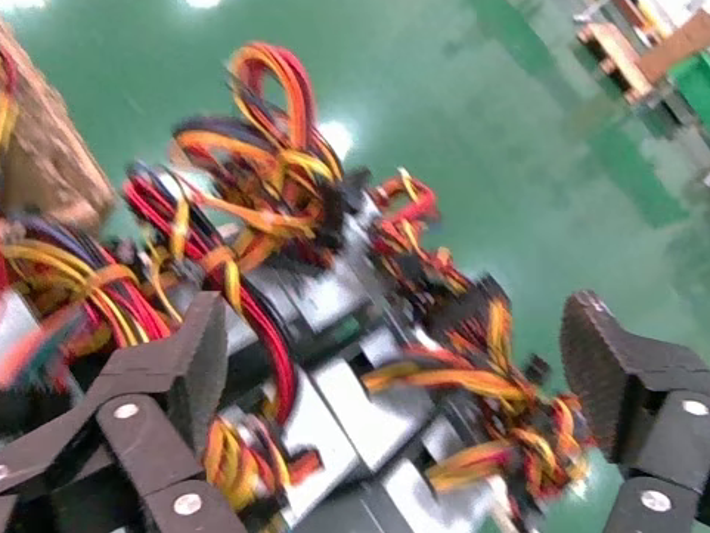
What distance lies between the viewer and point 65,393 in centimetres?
25.8

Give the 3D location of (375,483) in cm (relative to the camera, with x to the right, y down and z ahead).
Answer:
(1.2, 12.4, 36.2)

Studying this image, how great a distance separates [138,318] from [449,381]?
0.183 m

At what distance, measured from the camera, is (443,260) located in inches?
16.56

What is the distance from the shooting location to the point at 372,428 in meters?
0.369

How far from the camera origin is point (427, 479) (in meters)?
0.376

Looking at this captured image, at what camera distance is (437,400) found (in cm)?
41.1

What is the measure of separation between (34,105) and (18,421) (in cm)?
19.6

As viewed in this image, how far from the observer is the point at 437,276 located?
1.328ft

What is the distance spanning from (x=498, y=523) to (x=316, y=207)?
23.7cm

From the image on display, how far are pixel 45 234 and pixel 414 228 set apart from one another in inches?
9.21

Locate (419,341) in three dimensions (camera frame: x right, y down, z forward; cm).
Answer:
(4.1, 4.8, 40.6)

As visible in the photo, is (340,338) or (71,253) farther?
(340,338)

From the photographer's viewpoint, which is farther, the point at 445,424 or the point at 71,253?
the point at 445,424

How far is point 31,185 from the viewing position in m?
0.356

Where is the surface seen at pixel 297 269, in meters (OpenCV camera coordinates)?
(-0.034, 0.002, 0.381)

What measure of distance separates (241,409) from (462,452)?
0.146m

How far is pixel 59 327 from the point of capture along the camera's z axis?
0.832ft

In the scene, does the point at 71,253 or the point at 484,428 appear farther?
the point at 484,428

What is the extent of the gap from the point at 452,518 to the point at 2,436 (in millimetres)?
249

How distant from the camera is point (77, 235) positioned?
29.1cm
